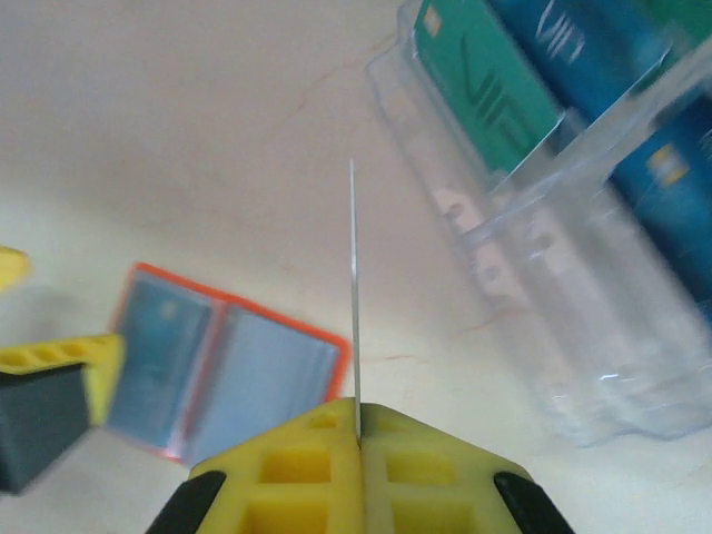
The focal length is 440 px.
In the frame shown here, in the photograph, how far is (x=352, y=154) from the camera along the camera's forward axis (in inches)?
9.72

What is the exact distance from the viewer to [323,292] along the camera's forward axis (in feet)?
0.797

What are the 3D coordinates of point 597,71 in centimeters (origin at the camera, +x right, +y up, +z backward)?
(8.2, 6.5, -14.5)

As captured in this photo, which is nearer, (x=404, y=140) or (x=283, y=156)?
(x=404, y=140)

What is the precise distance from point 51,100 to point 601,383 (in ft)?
1.309

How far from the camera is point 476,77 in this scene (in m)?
0.179

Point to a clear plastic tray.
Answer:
[534, 322]

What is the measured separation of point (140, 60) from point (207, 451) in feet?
0.856

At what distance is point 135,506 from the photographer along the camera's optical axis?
0.263m

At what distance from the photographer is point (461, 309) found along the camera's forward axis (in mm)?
221

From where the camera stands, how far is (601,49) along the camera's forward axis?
14.4cm

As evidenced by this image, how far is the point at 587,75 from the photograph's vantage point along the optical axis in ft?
0.483

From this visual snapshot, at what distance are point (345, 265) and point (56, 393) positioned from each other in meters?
0.142

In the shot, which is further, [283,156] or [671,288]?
[283,156]

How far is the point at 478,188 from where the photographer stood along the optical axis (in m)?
0.224

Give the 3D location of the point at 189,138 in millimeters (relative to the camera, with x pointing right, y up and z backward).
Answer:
(-106, 83, -280)

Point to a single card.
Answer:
(353,290)

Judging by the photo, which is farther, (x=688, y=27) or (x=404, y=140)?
(x=404, y=140)

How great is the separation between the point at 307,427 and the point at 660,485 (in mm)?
192
